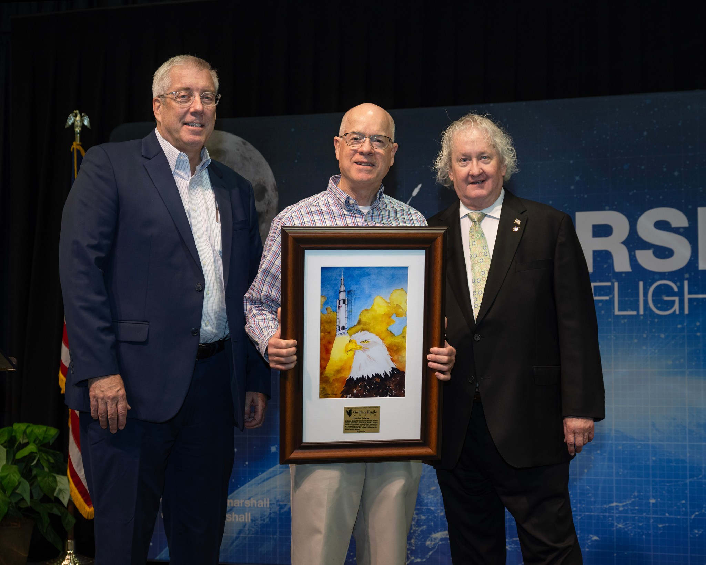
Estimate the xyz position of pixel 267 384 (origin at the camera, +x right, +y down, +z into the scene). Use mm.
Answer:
(-331, 394, 2318)

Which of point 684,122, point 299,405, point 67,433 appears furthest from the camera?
point 67,433

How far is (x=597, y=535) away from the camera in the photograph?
316cm

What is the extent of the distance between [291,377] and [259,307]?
36 cm

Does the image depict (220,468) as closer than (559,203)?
Yes

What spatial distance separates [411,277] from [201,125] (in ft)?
3.17

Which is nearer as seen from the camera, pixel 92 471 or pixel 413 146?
pixel 92 471

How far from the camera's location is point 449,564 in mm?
3309

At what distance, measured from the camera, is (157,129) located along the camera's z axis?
7.38 feet

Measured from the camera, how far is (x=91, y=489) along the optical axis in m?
2.04

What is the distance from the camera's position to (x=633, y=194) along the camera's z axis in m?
3.21

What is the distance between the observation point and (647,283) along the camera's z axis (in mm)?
3166

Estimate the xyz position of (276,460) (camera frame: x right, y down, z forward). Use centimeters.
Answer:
(-44, 103, 346)

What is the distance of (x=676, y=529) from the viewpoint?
306 cm

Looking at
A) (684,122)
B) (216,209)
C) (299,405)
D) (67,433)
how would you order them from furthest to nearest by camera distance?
(67,433) → (684,122) → (216,209) → (299,405)

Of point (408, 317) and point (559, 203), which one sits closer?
point (408, 317)

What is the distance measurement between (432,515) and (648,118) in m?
2.46

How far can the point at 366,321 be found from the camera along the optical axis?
1860mm

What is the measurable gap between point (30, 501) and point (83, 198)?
87.7 inches

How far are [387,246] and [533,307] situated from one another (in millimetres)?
643

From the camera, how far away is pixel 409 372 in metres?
1.88

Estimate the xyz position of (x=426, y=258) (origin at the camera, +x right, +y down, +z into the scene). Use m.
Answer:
(0.23, -0.08, 1.85)

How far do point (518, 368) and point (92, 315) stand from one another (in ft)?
4.71
